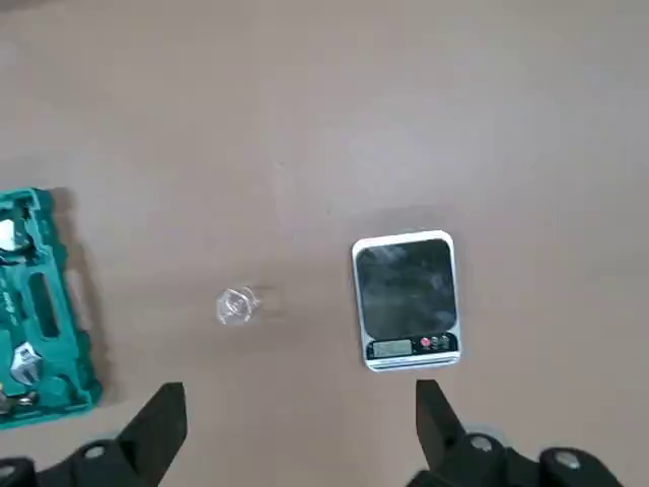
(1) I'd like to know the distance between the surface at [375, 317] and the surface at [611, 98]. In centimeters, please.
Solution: The distance of the surface at [375, 317] from the surface at [611, 98] is about 46.7 cm.
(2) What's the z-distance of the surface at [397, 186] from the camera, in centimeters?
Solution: In this image, the depth of the surface at [397, 186] is roughly 58.7 cm.
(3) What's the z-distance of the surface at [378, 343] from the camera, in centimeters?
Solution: By my estimate, the surface at [378, 343] is 59.5 cm from the camera.
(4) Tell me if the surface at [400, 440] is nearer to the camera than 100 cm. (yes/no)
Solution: Yes.
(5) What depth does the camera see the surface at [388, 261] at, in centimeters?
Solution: In camera coordinates, the surface at [388, 261] has a depth of 57.5 cm.
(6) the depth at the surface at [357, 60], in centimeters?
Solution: The surface at [357, 60] appears at a camera distance of 57.0 cm.
